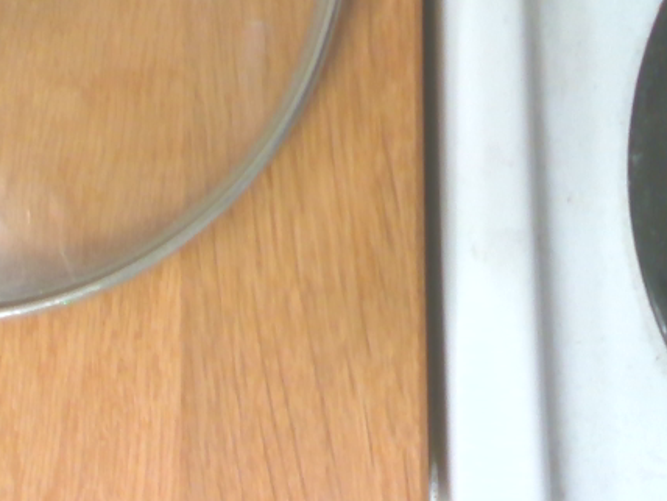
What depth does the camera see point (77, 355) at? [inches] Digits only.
7.6
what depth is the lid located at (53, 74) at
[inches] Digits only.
7.8
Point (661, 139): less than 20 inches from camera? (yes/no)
Yes
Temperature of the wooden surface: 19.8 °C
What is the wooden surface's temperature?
The wooden surface is at 19.8 °C.
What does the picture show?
A round, clear lid with a metal rim rests on a wooden surface beside a white stove top with part of a dark round burner showing.
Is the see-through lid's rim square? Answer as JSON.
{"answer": "no", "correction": "the rim is round"}
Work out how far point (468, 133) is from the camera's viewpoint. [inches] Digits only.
8.1
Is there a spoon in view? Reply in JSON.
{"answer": "no"}
